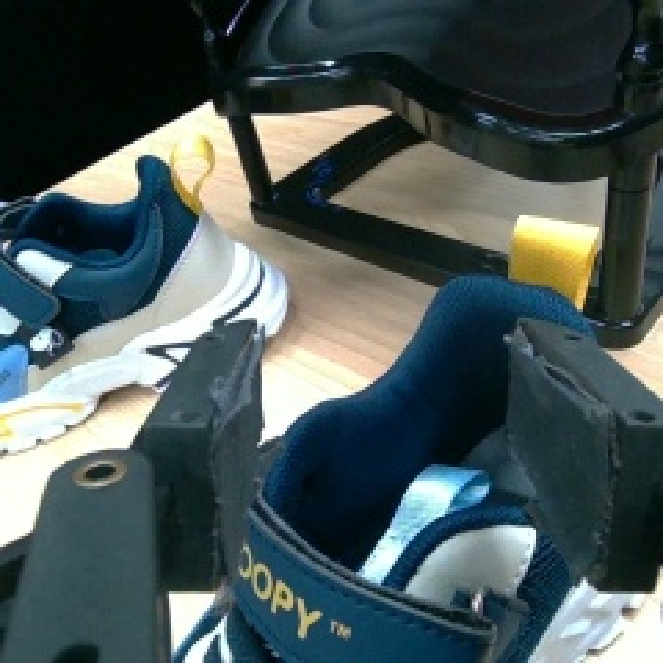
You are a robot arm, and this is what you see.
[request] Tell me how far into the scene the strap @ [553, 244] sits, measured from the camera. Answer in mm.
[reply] Approximately 149 mm.
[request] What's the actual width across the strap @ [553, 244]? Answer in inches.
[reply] Approximately 0.8 in.
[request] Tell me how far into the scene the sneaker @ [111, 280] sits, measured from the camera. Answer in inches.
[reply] Approximately 10.4 in.
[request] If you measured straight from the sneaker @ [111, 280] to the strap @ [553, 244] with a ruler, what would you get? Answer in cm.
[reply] Approximately 19.2 cm.
